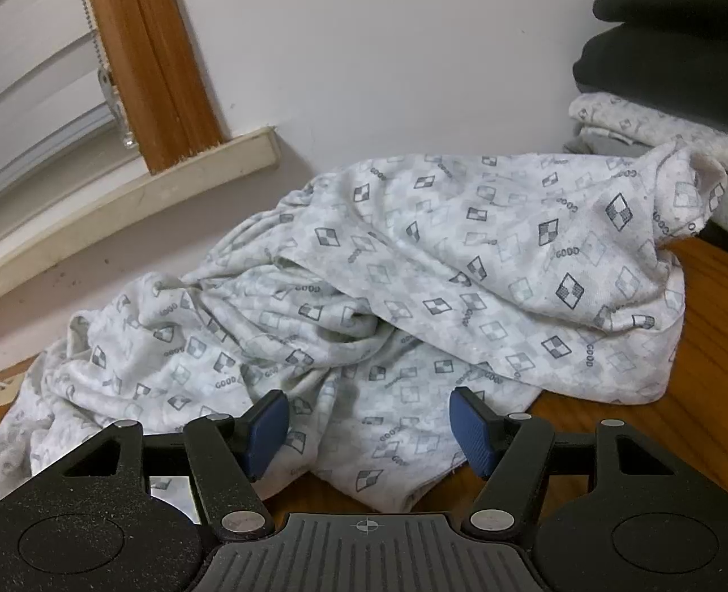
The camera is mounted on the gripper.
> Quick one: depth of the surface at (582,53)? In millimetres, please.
326 mm
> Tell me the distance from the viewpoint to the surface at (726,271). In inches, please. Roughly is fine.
7 in
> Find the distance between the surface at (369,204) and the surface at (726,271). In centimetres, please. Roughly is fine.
21 cm
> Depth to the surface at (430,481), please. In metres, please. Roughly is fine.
0.12 m
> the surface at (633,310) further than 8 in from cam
no
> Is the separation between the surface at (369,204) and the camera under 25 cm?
yes
